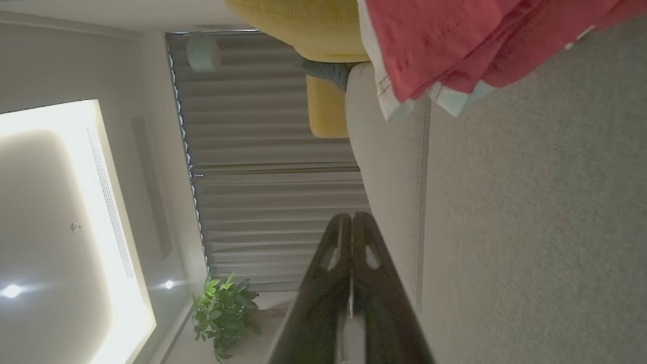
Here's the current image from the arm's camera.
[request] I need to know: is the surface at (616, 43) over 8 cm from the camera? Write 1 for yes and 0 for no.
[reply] 1
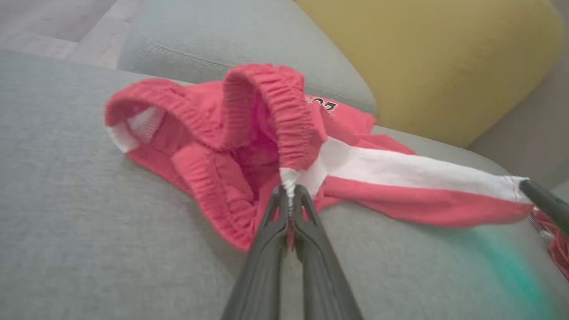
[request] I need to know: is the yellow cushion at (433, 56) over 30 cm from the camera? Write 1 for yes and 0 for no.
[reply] 1
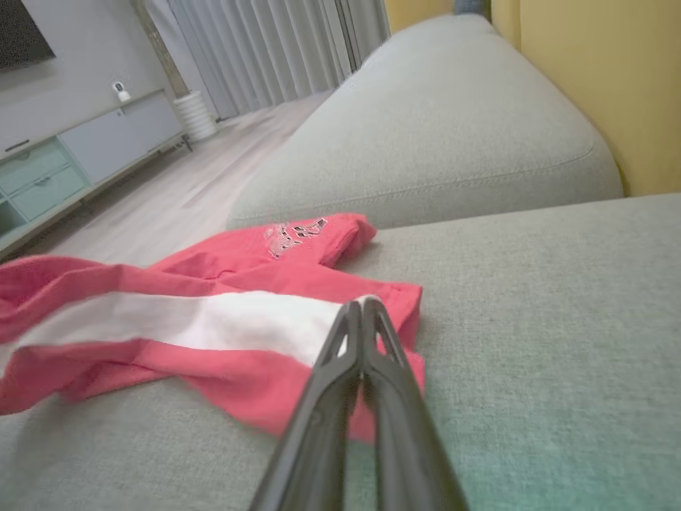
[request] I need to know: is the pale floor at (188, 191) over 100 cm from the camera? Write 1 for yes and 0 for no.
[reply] 1
